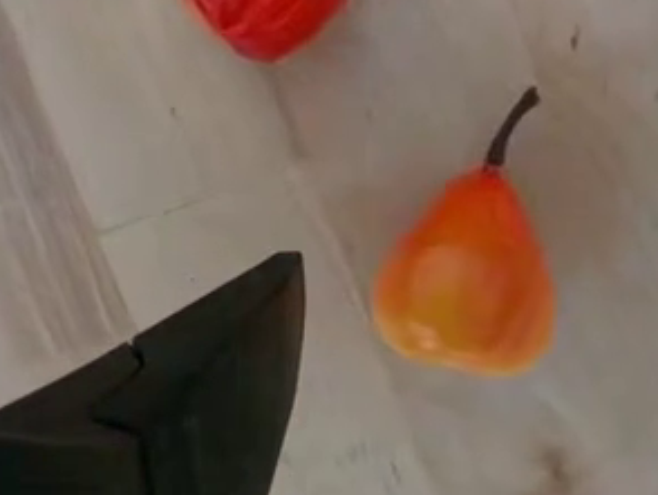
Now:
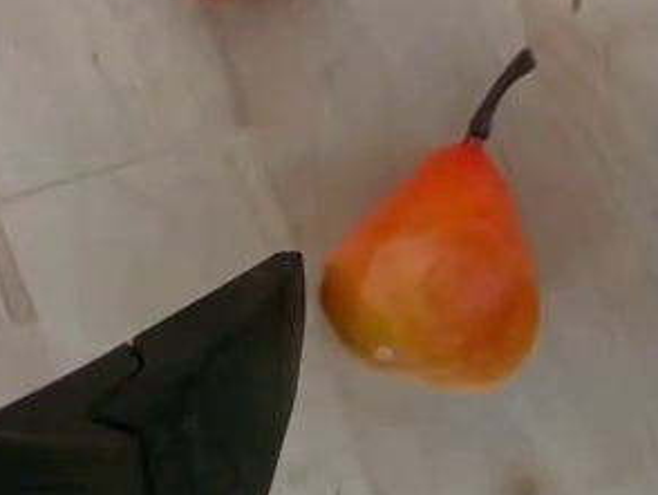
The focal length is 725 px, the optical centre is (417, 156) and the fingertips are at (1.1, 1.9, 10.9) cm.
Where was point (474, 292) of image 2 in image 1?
[496, 293]
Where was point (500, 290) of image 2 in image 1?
[517, 290]
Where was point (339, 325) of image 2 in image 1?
[388, 323]
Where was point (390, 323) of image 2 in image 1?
[429, 321]
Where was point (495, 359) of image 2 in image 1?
[519, 348]
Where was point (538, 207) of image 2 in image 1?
[550, 217]
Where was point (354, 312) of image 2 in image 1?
[400, 312]
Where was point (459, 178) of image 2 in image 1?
[480, 198]
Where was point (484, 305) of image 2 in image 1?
[506, 303]
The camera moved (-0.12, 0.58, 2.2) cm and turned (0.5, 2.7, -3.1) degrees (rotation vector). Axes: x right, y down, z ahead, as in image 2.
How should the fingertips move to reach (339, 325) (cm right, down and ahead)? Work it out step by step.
Match in image 1: (388, 323)
Lens distortion: small
Without the rotation = (388, 323) rotated by (-0.5, -2.7, 3.1) degrees = (344, 327)
Parallax in x = 344 - 339 = 5 px, too small to triangulate
Depth: about 10.7 cm
Right of the camera = (x - centre x) * depth / focal length = (339 - 417) * 10.7 / 725 = -1.2 cm
Down from the camera = (y - centre y) * depth / focal length = (325 - 156) * 10.7 / 725 = 2.5 cm
Offset = (right, down, depth) - fingertips = (-1.2, 2.5, 10.7) - (1.1, 1.9, 10.9) = (-2.3, 0.6, -0.2) cm
Between the fingers? maybe
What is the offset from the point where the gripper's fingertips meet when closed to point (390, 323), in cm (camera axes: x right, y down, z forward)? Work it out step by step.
Match in image 1: (429, 321)
Lens distortion: small
Without the rotation = (429, 321) rotated by (-0.5, -2.7, 3.1) degrees = (386, 327)
Parallax in x = 386 - 390 = -4 px, too small to triangulate
Depth: about 10.1 cm
Right of the camera = (x - centre x) * depth / focal length = (390 - 417) * 10.1 / 725 = -0.4 cm
Down from the camera = (y - centre y) * depth / focal length = (323 - 156) * 10.1 / 725 = 2.3 cm
Offset = (right, down, depth) - fingertips = (-0.4, 2.3, 10.1) - (1.1, 1.9, 10.9) = (-1.5, 0.4, -0.8) cm
Between the fingers? yes
